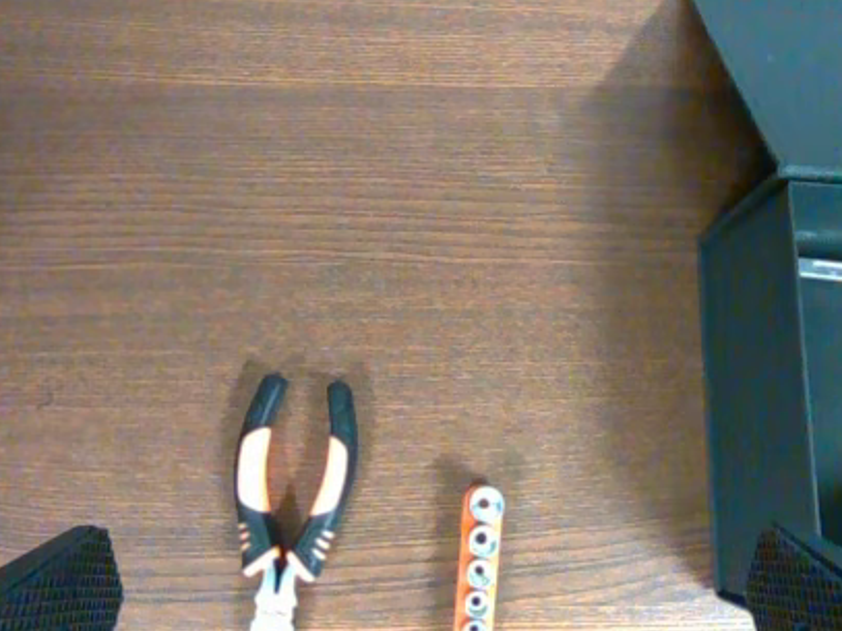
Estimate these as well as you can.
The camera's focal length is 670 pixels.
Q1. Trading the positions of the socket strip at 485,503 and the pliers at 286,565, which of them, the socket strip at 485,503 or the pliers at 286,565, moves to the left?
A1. the socket strip

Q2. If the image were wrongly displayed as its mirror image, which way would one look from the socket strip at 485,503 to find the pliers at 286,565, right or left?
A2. right

